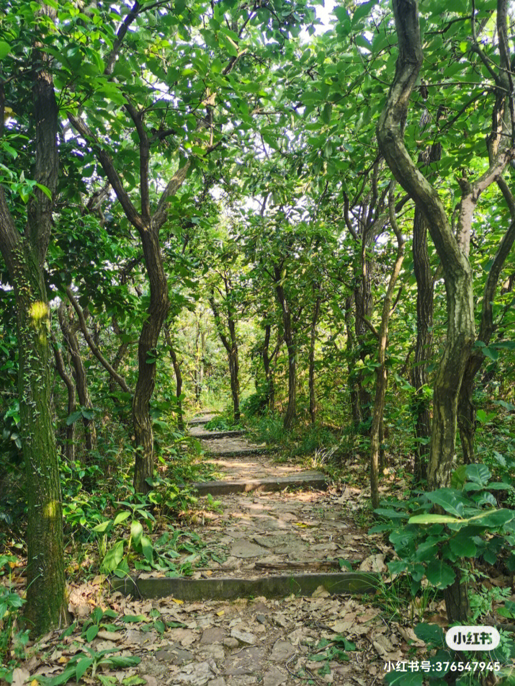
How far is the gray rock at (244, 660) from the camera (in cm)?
244.3
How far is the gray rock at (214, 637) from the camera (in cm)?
269.7
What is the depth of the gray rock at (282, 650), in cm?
248.4
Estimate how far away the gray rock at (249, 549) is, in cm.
373.2
